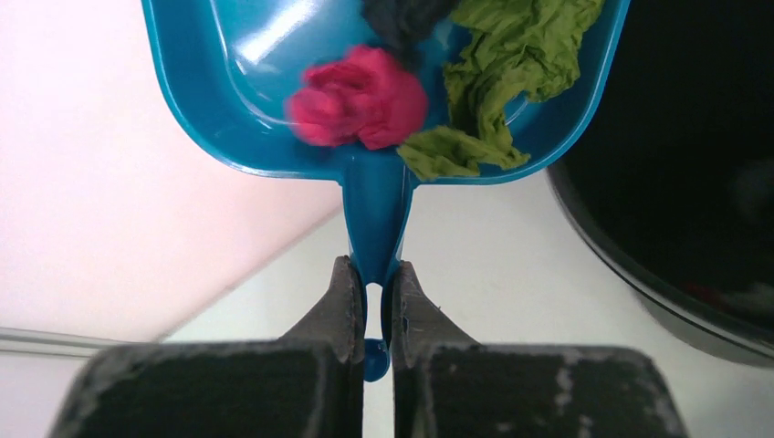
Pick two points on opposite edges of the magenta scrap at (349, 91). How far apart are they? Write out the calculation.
Physical size ~ 2.9 cm
Edges: (334, 61), (377, 148)
Size in the image = sqrt((377 - 334)**2 + (148 - 61)**2) = 97 px
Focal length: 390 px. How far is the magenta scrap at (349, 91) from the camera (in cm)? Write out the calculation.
Distance from the camera = focal length * physical size / size in the image = 390 * 2.9 / 97 = 11.7 cm
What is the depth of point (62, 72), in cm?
35.8
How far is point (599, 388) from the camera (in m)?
0.032
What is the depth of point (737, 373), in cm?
31.7
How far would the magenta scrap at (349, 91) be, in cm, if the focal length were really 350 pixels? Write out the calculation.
Distance from the camera = focal length * physical size / size in the image = 350 * 2.9 / 97 = 10.5 cm
